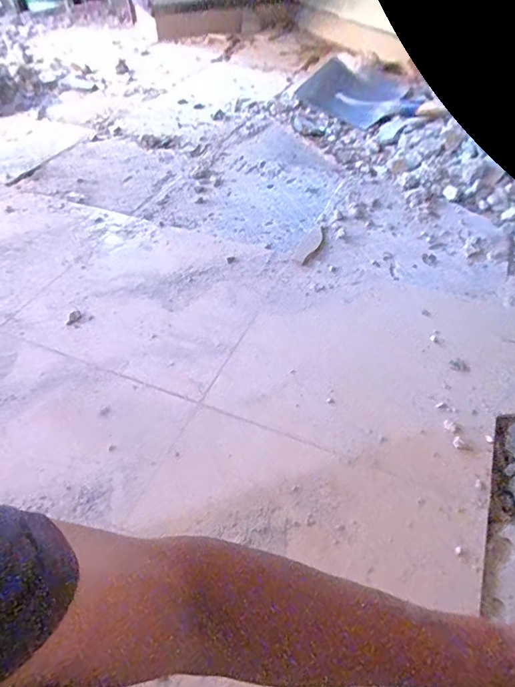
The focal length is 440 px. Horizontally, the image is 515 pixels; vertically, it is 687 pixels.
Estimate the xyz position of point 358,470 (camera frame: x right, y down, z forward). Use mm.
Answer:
(130, 163, 567)

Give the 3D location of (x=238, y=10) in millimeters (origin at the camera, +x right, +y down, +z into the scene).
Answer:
(-81, -1411, 1873)

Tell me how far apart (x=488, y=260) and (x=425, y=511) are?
562 mm

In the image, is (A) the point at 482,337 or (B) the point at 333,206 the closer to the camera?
(A) the point at 482,337

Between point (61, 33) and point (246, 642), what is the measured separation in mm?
2670

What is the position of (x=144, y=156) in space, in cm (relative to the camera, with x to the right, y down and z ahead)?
(-30.4, -50.2, 118.8)

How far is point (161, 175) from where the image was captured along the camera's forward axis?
1124mm

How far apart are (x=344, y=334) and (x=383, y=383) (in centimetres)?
10.9

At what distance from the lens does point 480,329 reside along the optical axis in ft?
2.404

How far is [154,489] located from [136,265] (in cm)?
47.8

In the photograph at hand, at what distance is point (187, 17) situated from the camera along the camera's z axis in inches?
72.59

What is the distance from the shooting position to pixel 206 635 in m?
0.283

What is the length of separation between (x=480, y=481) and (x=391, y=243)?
0.527 meters

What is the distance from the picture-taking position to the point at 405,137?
1206 mm

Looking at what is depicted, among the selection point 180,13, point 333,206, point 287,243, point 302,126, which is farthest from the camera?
point 180,13

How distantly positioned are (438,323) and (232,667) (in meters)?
0.606

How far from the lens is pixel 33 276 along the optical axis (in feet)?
2.777

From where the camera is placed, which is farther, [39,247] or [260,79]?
[260,79]

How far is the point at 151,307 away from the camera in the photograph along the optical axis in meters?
0.784

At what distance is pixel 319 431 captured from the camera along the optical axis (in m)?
0.606

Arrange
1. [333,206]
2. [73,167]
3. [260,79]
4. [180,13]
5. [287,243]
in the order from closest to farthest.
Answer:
[287,243] → [333,206] → [73,167] → [260,79] → [180,13]

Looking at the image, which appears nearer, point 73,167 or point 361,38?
point 73,167

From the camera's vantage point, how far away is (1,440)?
61.1 centimetres
